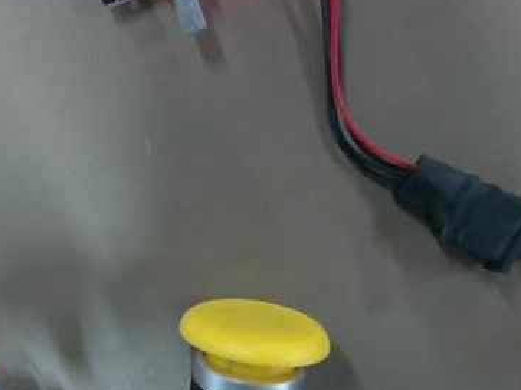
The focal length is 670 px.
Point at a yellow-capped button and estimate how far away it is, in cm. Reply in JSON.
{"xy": [254, 341], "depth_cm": 16.3}
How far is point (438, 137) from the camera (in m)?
0.19
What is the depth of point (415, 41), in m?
0.19
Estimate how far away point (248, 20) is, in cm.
18.7
